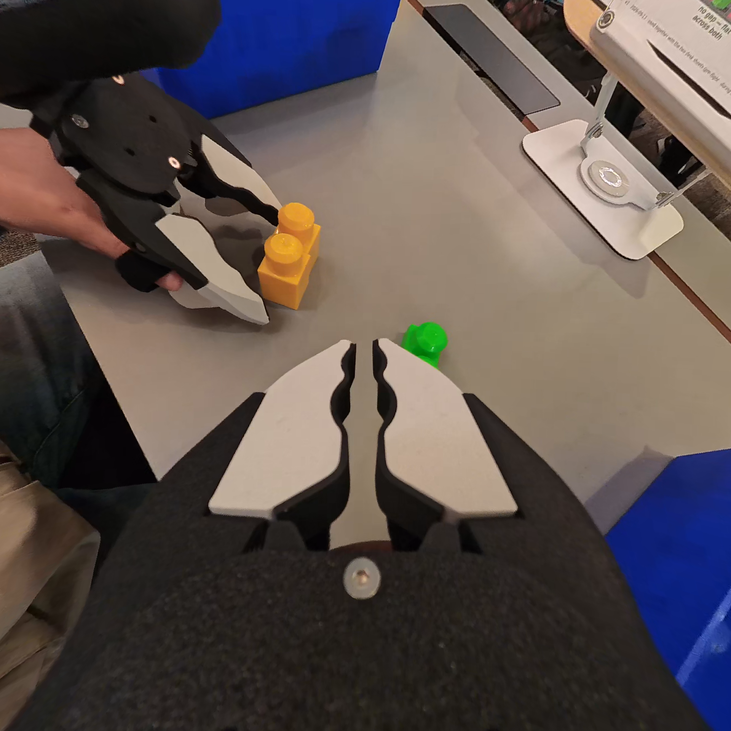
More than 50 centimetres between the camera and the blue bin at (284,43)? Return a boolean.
false

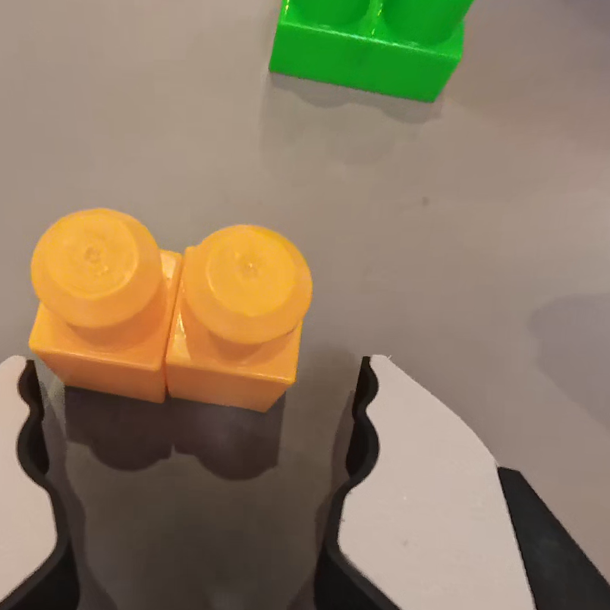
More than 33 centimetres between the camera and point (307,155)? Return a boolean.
false

